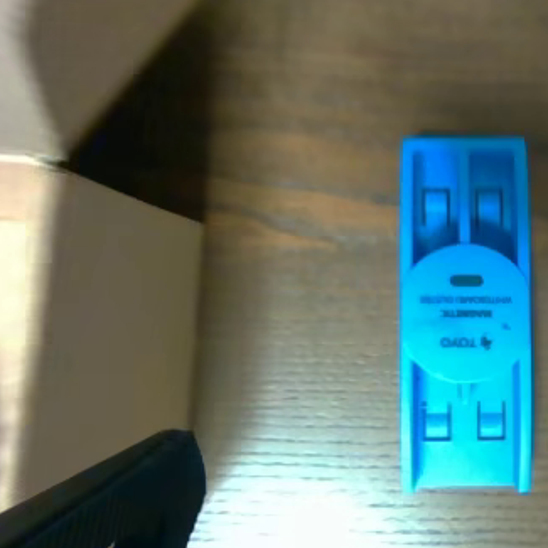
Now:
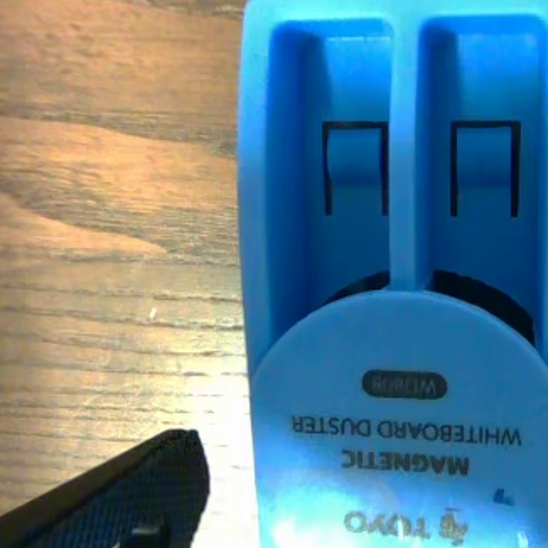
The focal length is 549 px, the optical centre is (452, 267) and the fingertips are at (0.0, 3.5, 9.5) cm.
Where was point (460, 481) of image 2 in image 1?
[488, 320]
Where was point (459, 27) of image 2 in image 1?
[479, 153]
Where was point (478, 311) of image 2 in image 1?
[494, 251]
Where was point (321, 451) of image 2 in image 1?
[432, 310]
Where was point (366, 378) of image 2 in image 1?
[451, 279]
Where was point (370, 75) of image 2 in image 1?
[441, 170]
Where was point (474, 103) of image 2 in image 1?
[484, 182]
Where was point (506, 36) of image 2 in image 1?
[497, 157]
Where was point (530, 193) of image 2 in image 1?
[509, 216]
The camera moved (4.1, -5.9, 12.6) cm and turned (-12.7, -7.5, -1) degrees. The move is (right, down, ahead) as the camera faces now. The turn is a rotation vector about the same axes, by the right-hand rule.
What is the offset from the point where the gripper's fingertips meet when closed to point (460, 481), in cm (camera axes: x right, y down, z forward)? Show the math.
In image 1: (488, 320)
Lens distortion: small
Corrected for the turn = (488, 320) rotated by (12.7, 7.5, 1) degrees = (562, 199)
Parallax in y = 199 - 481 = -282 px
Pixels from centre = 199 - 267 = -68 px
Depth = (focal length * move down - pixels from centre * move ahead) / parallax = (549 * (-5.9) - (-68) * 12.6) / (-282) = (-3239.1 - (-856.8)) / (-282) = -2382.3 / (-282) = 8.4 cm
Right of the camera = (x - centre x) * depth / focal length = (460 - 452) * 8.4 / 549 = 0.1 cm
Down from the camera = (y - centre y) * depth / focal length = (481 - 267) * 8.4 / 549 = 3.3 cm
Offset = (right, down, depth) - fingertips = (0.1, 3.3, 8.4) - (0.0, 3.5, 9.5) = (0.1, -0.2, -1.1) cm
Between the fingers? yes
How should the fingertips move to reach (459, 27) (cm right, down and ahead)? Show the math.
In image 1: (479, 153)
Lens distortion: small
Corrected for the turn = (479, 153) rotated by (12.7, 7.5, 1) degrees = (560, 16)
Parallax in x = 560 - 459 = 101 px
Pixels from centre = 560 - 452 = 108 px
Depth = (focal length * move right - pixels from centre * move ahead) / parallax = (549 * 4.1 - 108 * 12.6) / 101 = (2250.9 - 1360.8) / 101 = 890.1 / 101 = 8.8 cm
Right of the camera = (x - centre x) * depth / focal length = (459 - 452) * 8.8 / 549 = 0.1 cm
Down from the camera = (y - centre y) * depth / focal length = (27 - 267) * 8.8 / 549 = -3.8 cm
Offset = (right, down, depth) - fingertips = (0.1, -3.8, 8.8) - (0.0, 3.5, 9.5) = (0.1, -7.3, -0.7) cm
Between the fingers? no
